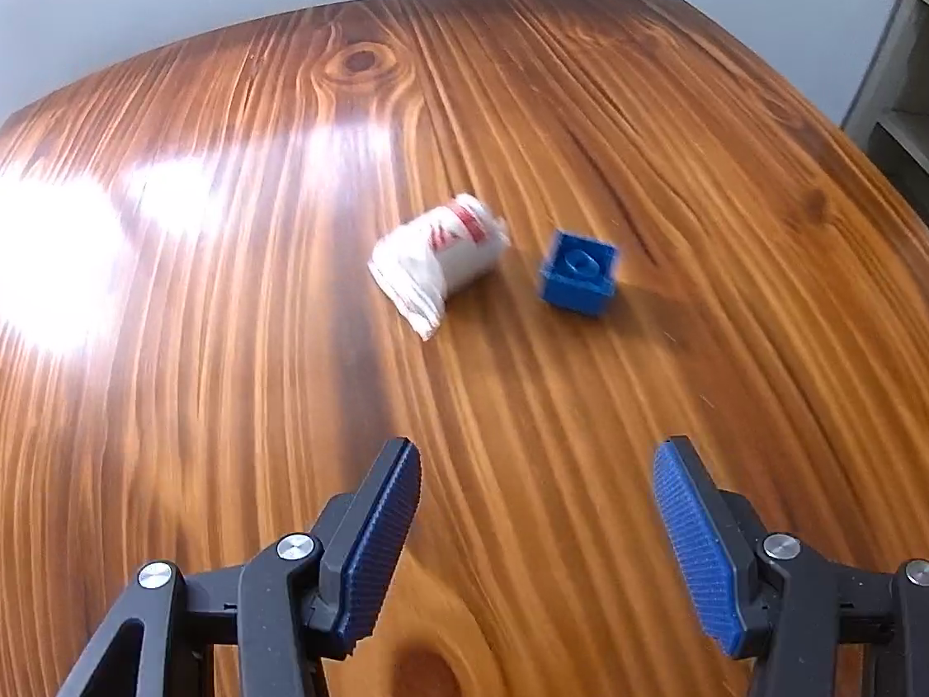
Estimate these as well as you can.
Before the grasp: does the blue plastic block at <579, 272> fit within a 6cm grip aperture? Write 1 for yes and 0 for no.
1

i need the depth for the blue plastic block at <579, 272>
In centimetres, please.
About 24.1cm.

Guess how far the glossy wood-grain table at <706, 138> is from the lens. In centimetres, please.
Maybe 36.6cm.

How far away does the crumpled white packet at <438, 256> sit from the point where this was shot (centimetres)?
I'd estimate 22.2cm.

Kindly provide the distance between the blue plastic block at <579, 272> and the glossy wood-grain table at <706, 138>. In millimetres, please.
Approximately 207mm.

